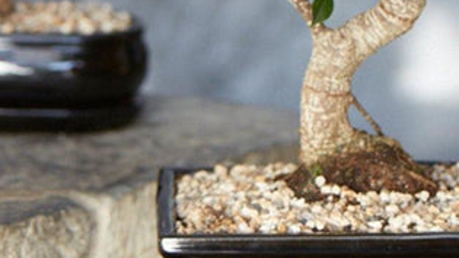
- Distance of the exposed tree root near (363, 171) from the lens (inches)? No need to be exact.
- about 36 in
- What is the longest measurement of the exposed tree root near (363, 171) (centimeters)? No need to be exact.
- about 6 cm
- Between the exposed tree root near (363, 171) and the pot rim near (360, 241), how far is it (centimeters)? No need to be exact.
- about 6 cm
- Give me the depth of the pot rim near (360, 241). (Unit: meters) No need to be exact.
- about 0.86 m
